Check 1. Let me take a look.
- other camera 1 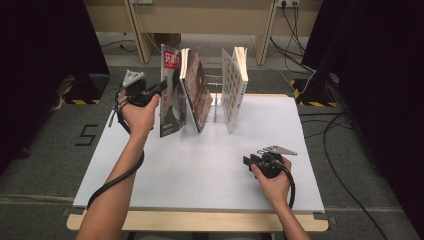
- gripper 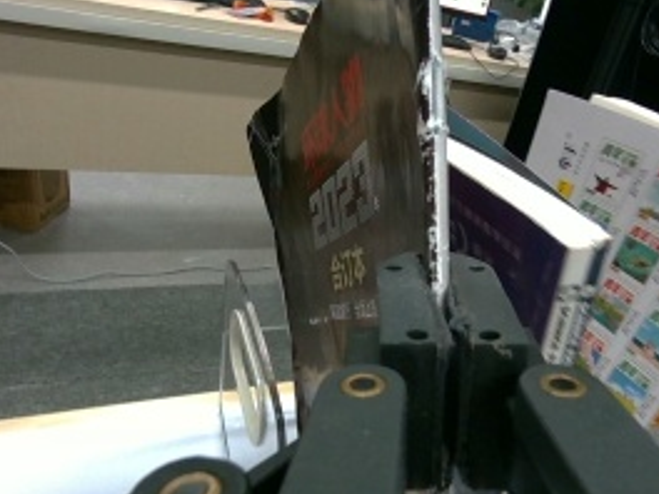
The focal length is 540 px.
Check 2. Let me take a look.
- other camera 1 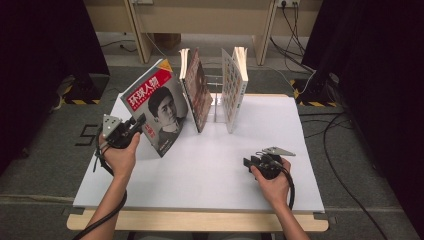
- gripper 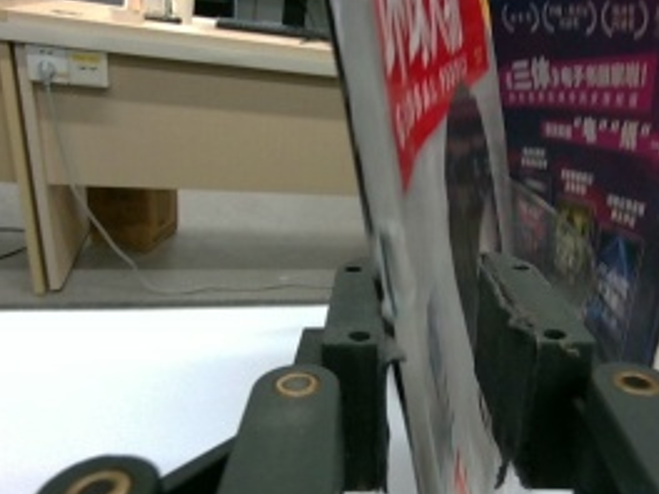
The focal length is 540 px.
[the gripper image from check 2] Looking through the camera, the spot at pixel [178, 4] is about 5.4 ft away.
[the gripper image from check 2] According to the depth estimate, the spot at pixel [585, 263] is 0.9 ft from the camera.
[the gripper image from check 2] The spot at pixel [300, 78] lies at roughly 4.8 ft from the camera.
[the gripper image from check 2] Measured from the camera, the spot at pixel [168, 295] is 5.5 ft away.
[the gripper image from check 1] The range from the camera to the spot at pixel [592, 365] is 1.0 ft.
